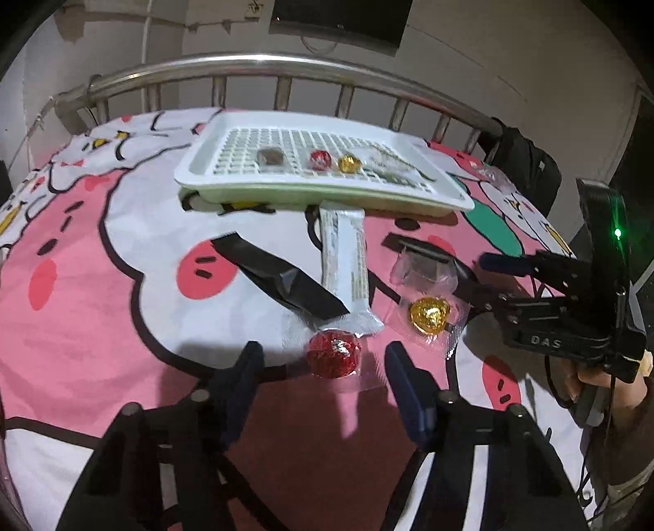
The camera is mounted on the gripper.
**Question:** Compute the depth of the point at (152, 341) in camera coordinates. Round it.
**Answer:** 11 cm.

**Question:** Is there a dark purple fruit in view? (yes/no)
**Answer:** No.

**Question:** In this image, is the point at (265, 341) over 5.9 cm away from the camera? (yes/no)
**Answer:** Yes.

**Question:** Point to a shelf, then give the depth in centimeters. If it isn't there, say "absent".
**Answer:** absent

